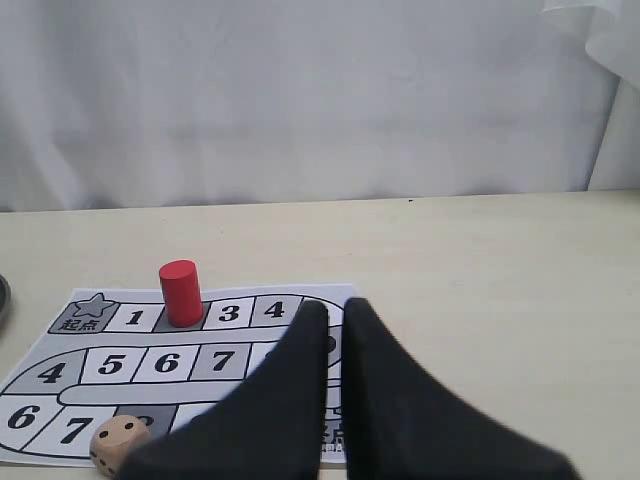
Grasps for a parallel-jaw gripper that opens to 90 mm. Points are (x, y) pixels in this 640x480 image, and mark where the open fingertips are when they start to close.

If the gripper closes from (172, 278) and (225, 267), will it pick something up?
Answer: No

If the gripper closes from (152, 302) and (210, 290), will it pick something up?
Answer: Yes

